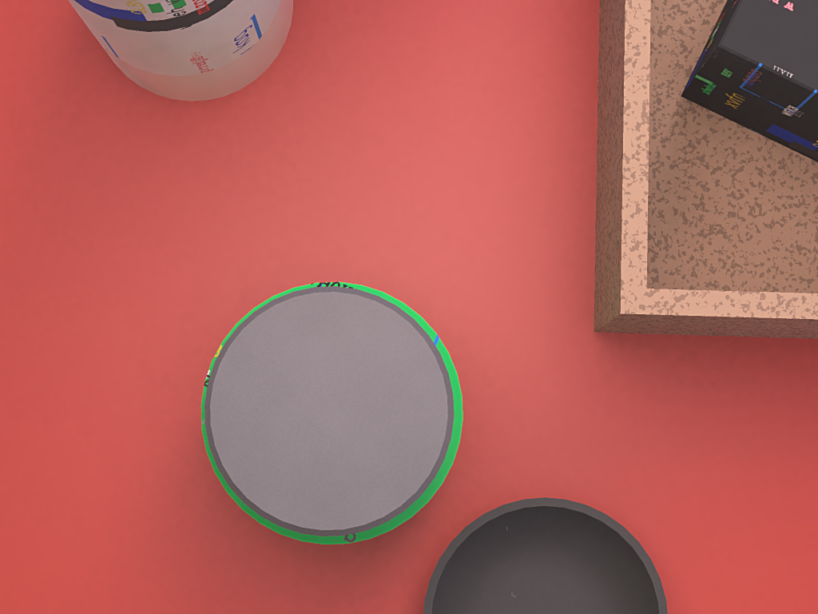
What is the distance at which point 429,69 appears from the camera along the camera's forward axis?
608 millimetres

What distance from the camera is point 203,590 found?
0.59 meters

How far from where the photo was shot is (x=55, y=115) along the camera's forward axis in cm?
60.6

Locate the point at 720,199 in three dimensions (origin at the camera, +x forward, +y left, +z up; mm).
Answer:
(601, -117, 40)

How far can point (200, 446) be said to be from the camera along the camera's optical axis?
59.4 cm

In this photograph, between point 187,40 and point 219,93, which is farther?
point 219,93

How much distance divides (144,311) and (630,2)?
0.697ft

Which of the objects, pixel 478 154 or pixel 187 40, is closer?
pixel 187 40

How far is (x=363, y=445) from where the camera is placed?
50.1 cm

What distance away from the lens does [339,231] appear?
602 millimetres

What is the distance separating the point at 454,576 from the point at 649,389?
3.97 inches

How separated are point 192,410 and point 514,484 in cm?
12.3

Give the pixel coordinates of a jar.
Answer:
(331, 412)

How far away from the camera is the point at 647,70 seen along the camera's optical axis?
20.95 inches

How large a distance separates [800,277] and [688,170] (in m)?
0.06

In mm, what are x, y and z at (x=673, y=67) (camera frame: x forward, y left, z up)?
(606, -101, 91)

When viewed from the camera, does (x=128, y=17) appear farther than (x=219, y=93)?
No
